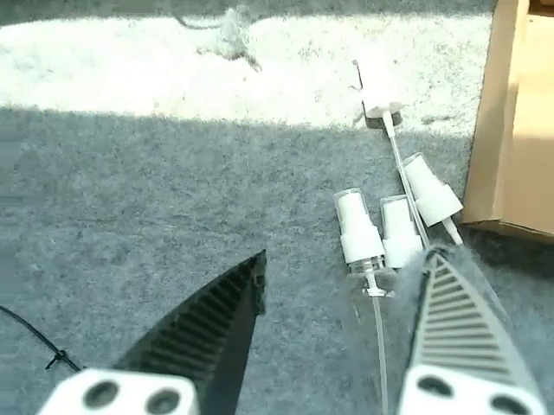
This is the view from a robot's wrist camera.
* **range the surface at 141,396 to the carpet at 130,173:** 207 mm
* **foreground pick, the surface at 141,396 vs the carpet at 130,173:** the surface at 141,396
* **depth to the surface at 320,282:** 242 mm
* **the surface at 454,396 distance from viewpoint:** 69 mm
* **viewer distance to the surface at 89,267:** 254 mm
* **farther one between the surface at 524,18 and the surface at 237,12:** the surface at 237,12
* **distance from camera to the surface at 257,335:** 242 mm
